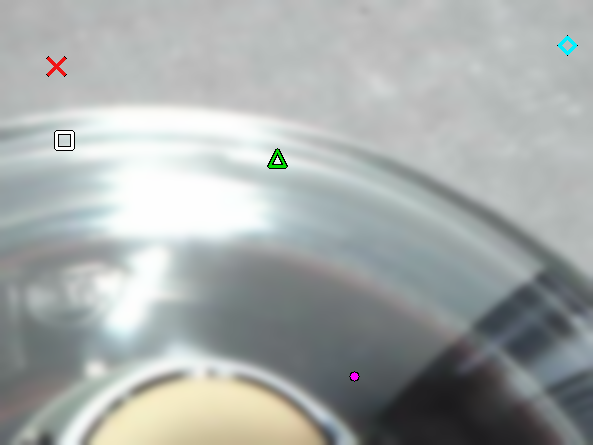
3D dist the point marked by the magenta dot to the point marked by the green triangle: 5.2 centimetres
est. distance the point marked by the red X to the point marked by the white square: 25.0 centimetres
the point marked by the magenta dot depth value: 19.1 centimetres
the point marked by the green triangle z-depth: 19.9 centimetres
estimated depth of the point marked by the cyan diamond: 49.9 centimetres
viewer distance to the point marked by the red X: 42.6 centimetres
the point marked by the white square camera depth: 19.2 centimetres
